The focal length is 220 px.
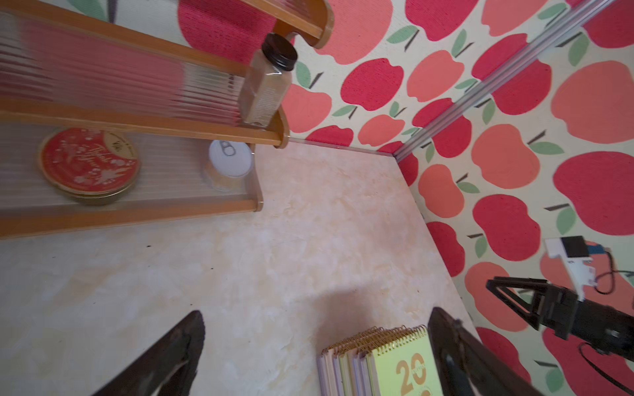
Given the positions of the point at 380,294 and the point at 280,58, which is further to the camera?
the point at 380,294

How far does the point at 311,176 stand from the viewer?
56.5 centimetres

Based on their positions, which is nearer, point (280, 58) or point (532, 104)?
point (280, 58)

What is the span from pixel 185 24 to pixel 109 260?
0.33m

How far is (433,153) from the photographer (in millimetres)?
829

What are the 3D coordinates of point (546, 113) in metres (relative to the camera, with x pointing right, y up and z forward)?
(0.625, 0.202, 0.591)

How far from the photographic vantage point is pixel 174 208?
1.109 feet

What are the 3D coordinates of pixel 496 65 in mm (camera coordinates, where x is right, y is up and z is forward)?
(537, 350, 646)

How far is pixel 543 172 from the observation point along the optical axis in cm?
59.4

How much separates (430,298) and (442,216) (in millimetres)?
312

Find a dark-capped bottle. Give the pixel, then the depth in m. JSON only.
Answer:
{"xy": [268, 82], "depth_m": 0.266}

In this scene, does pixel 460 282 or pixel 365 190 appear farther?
pixel 460 282

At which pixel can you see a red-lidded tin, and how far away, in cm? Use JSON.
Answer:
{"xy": [89, 164], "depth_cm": 28.7}

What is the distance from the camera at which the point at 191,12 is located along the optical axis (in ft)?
1.05

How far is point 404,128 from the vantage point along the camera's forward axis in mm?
785

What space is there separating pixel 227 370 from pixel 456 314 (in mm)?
635

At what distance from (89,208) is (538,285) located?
643 millimetres

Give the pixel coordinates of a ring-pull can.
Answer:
[229,164]

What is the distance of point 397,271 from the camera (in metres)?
0.58

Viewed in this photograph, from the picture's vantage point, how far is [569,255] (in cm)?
33.3
